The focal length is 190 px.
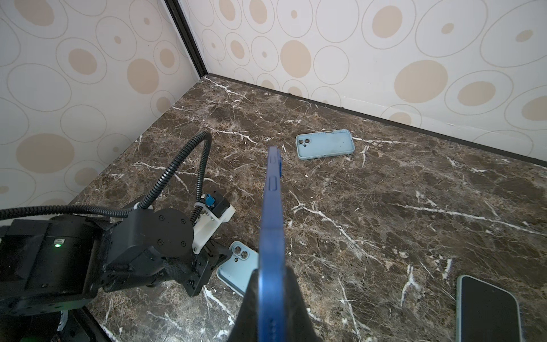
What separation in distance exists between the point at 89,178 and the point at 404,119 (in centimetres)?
98.3

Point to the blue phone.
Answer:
(272, 207)

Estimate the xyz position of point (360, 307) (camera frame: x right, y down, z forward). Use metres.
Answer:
(0.150, 0.224, 0.332)

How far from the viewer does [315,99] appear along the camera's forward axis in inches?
25.62

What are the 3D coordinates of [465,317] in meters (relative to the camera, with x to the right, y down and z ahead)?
(0.300, 0.217, 0.299)

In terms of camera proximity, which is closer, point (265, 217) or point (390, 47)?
point (265, 217)

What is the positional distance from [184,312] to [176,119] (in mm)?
541

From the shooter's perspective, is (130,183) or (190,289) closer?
(190,289)

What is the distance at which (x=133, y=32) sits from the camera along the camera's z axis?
1.937 feet

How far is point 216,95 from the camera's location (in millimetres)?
704

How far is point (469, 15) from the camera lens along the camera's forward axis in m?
0.34

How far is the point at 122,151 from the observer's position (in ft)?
2.21

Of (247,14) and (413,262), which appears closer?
(413,262)

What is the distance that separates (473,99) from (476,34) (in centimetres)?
13.5

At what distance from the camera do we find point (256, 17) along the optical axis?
1.809ft

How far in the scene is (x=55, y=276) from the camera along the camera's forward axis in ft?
0.58

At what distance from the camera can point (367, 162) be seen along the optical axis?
478mm

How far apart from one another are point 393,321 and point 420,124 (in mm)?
461
